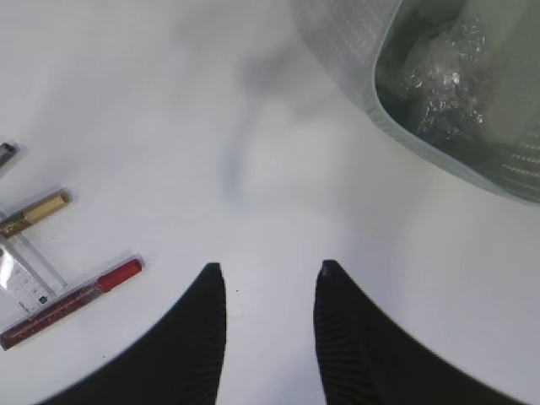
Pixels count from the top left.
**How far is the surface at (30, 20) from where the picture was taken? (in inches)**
13.1in

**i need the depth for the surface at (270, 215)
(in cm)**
33.4cm

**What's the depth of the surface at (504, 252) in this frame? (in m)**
0.329m

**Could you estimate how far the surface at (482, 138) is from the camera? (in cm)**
32.3cm

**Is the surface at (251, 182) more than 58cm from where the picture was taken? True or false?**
false

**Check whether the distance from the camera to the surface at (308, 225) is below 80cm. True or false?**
true

